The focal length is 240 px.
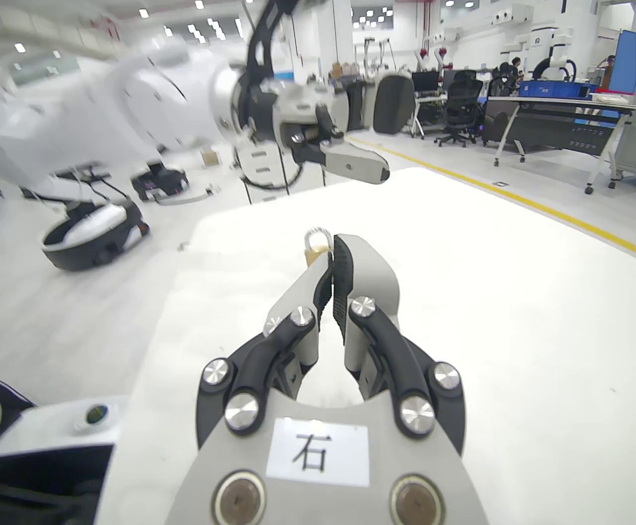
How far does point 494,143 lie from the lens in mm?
3688

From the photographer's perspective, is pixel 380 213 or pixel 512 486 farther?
pixel 380 213

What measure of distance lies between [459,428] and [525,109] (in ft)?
12.34

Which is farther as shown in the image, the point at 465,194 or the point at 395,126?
the point at 465,194

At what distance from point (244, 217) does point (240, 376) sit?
1.769 ft

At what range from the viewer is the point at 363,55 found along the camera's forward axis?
5151 mm

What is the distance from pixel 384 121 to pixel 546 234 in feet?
0.95

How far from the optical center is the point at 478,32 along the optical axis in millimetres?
4514

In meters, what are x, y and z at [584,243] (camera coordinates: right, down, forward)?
(0.346, -0.010, 0.297)

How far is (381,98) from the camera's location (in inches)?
9.08

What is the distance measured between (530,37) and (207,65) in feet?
15.15

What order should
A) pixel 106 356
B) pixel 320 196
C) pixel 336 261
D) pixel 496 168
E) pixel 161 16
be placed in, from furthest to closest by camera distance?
1. pixel 161 16
2. pixel 496 168
3. pixel 106 356
4. pixel 320 196
5. pixel 336 261

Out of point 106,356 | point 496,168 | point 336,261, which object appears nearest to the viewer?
point 336,261

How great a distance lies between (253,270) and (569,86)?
10.353 ft

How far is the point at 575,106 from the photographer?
2098mm

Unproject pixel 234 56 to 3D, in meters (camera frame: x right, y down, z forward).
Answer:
(-0.080, -0.178, 0.208)

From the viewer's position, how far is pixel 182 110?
215mm

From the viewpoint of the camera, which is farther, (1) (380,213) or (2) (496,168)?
(2) (496,168)

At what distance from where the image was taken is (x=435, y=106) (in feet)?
14.18

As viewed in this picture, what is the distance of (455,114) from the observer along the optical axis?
12.465 ft

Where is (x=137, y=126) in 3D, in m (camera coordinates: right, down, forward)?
(-0.184, -0.125, 0.224)

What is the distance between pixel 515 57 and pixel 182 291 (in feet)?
15.77

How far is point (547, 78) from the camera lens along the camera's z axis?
8.610ft
